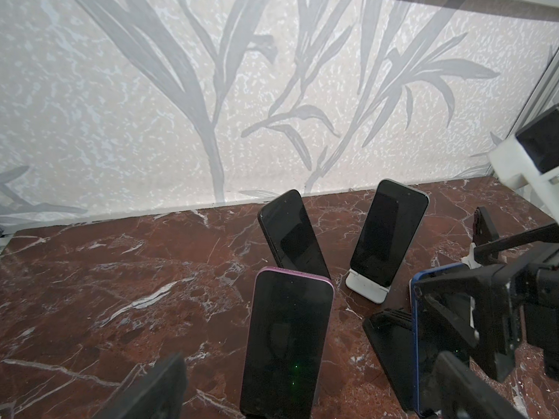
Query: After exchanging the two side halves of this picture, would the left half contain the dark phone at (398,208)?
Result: yes
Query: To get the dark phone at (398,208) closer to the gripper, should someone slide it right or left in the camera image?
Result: left
